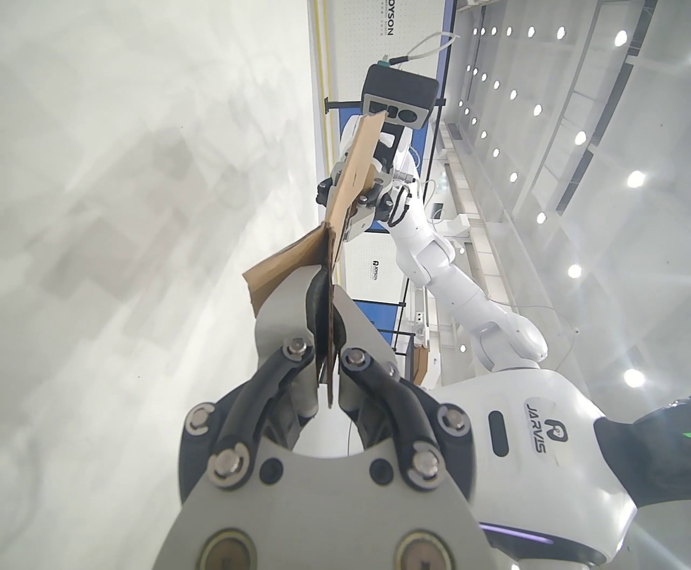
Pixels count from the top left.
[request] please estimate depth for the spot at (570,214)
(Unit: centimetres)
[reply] 398.3 centimetres
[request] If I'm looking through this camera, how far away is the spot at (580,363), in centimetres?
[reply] 364.2 centimetres
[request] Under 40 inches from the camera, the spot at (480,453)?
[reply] yes
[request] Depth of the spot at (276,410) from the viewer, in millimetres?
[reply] 77 millimetres
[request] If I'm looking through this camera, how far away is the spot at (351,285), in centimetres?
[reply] 403.1 centimetres
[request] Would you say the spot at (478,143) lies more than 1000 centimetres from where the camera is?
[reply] no
